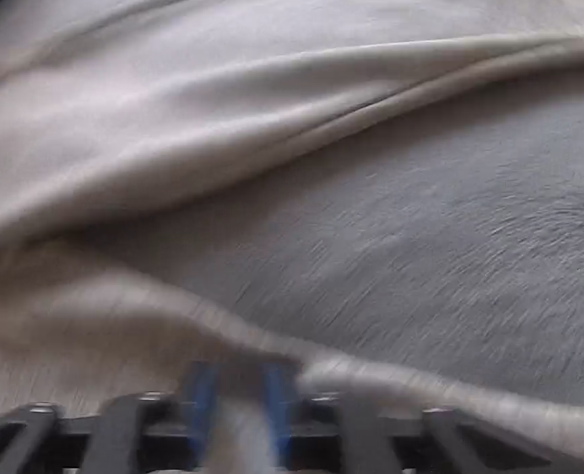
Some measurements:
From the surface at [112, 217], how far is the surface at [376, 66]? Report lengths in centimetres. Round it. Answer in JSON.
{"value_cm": 12}
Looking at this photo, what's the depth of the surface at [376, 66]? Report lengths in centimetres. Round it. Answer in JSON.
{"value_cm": 19}
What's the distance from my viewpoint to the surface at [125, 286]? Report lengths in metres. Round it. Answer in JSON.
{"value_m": 0.17}
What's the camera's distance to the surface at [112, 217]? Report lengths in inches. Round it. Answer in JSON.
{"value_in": 8}
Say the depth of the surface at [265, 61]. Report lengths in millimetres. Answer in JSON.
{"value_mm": 217}
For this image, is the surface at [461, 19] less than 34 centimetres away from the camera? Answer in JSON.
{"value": true}
